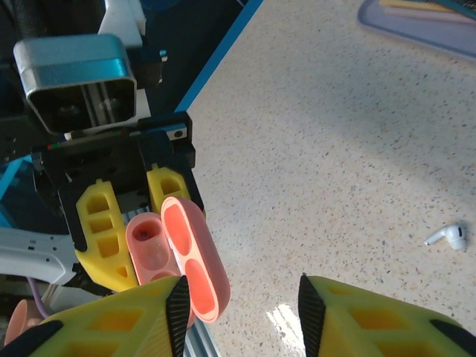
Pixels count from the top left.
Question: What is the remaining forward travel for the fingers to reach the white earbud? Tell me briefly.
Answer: Approximately 0.142 m.

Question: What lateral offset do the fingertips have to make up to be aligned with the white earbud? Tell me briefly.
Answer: Looks like 0.189 m to the right.

